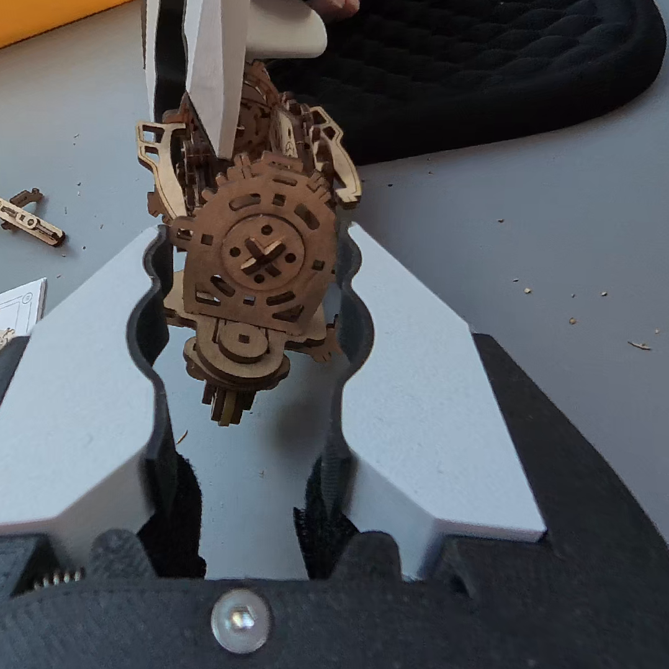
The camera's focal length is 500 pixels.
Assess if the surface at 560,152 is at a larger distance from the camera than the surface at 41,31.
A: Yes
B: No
B
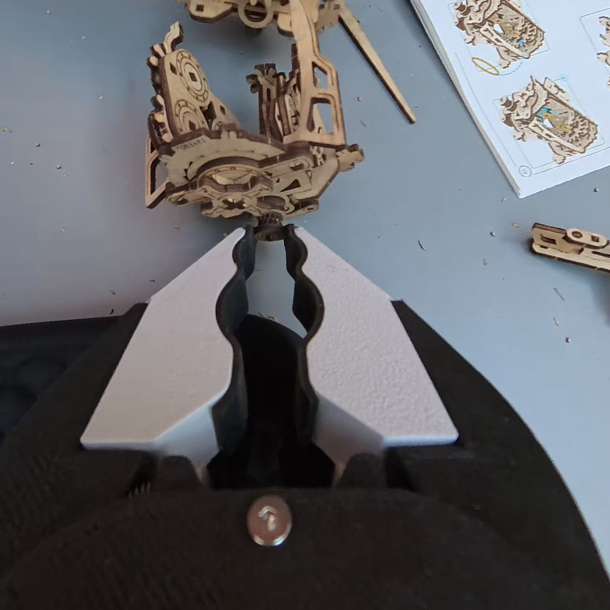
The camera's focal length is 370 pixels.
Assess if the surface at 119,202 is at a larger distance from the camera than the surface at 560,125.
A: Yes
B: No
B
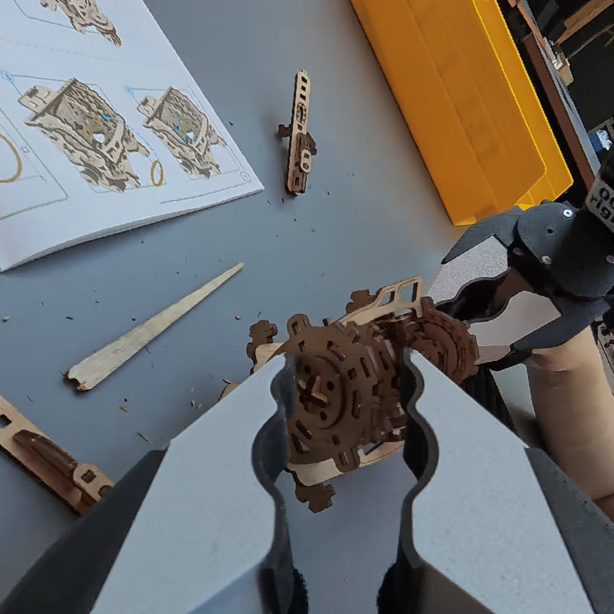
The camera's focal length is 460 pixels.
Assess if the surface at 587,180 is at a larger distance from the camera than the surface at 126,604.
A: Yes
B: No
A
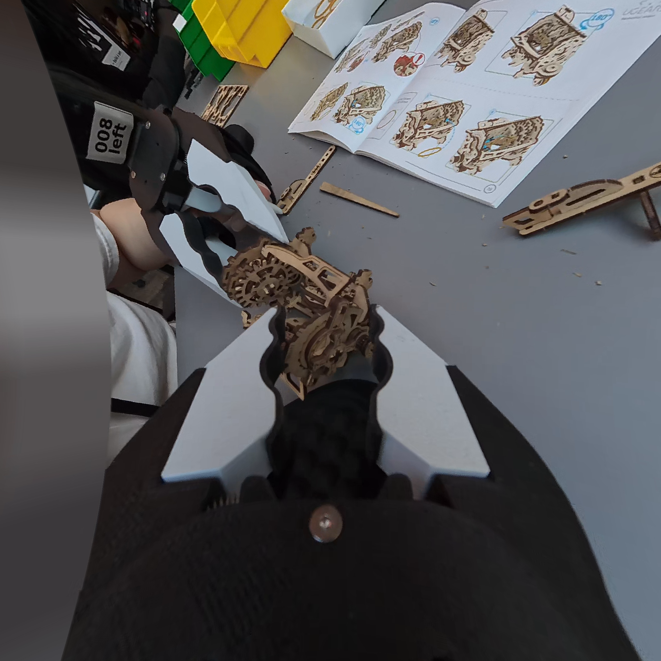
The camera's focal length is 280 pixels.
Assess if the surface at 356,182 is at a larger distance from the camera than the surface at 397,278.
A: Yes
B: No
A
